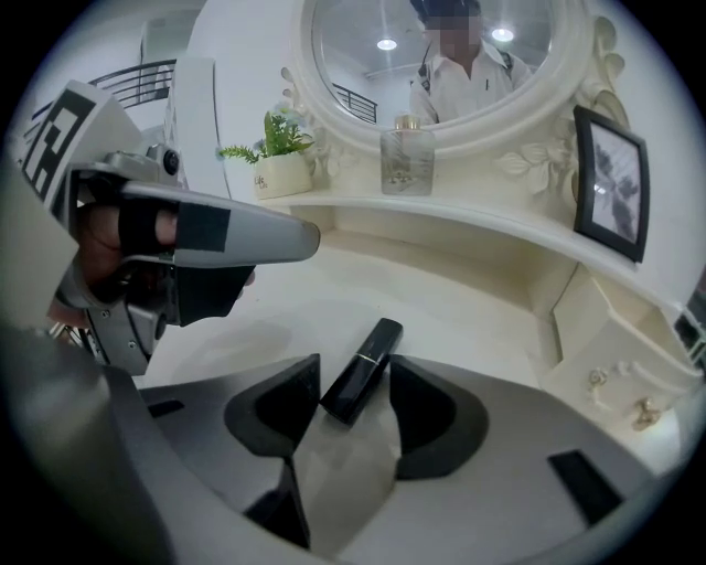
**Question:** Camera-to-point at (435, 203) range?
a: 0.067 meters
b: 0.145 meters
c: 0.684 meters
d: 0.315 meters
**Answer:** b: 0.145 meters

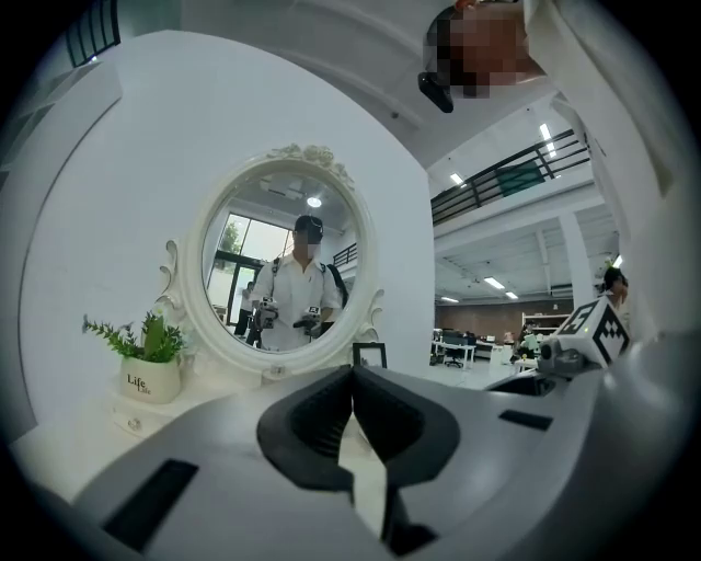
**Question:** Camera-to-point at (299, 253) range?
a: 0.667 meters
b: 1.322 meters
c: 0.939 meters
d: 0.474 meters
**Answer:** d: 0.474 meters

